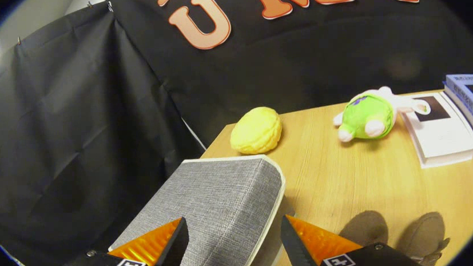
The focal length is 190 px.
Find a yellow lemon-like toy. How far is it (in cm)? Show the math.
Location: (256, 128)
Opposite edges: (231, 130), (282, 130)
Apparent size = 282 − 231 = 51 px
Physical size ≈ 14.9 cm
Distance from the camera = focal length × physical size ÷ apparent size = 190 × 14.9 ÷ 51 = 55.5 cm
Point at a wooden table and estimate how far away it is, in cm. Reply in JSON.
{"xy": [364, 186], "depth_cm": 29.7}
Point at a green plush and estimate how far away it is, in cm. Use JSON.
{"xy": [367, 114], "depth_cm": 31.8}
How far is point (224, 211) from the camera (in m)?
0.203
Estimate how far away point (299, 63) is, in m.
0.611
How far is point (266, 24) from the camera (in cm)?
55.4
